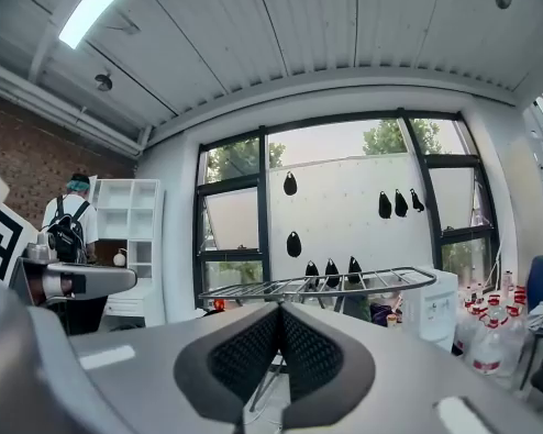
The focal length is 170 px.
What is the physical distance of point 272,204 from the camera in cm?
180.4

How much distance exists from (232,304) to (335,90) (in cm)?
262.0

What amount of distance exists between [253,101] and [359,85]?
3.830ft

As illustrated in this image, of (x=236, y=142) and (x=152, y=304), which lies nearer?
(x=152, y=304)

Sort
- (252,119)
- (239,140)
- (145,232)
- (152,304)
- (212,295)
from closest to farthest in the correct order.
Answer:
(212,295) → (152,304) → (145,232) → (252,119) → (239,140)

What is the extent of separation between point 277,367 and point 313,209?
1.526 metres

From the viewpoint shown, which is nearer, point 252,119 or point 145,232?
point 145,232

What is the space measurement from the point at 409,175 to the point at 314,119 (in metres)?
1.237

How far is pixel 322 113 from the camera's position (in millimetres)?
1715

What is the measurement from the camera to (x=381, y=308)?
120.8cm

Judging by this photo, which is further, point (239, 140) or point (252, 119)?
point (239, 140)

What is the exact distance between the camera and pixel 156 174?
6.706 feet

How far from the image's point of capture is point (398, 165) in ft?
4.741

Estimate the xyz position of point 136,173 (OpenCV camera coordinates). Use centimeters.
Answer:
(-215.7, -71.0, 224.6)

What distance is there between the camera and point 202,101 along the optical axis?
179.9 centimetres

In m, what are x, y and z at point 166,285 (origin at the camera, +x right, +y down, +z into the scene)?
(-1.211, 0.769, 1.666)

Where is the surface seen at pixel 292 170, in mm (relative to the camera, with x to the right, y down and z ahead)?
(233, -512, 1795)

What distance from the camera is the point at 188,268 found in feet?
5.948

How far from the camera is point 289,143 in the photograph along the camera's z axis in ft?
6.203

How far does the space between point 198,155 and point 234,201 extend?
0.899 meters

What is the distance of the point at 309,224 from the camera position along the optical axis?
1.644 m

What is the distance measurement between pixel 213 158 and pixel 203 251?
1263mm

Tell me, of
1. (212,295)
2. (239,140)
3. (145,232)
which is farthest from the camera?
(239,140)
